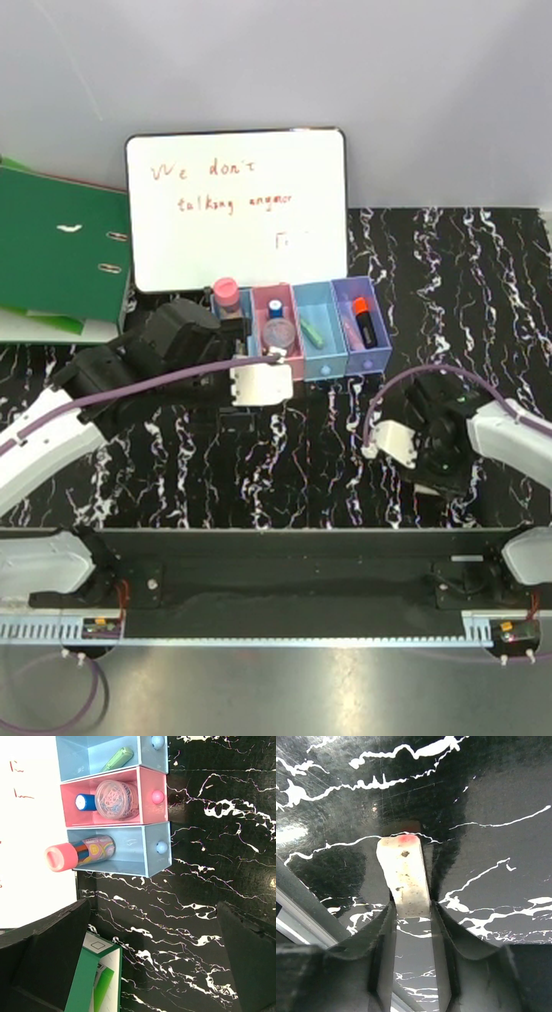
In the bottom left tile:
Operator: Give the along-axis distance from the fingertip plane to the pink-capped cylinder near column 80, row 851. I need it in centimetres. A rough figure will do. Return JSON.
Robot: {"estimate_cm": 18}
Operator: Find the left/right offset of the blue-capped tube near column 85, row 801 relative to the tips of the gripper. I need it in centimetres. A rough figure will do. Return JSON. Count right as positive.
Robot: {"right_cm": -11}
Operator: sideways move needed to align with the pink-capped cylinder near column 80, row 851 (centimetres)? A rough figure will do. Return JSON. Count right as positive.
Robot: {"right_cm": -12}
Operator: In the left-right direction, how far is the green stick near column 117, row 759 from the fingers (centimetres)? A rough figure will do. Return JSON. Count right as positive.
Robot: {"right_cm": -6}
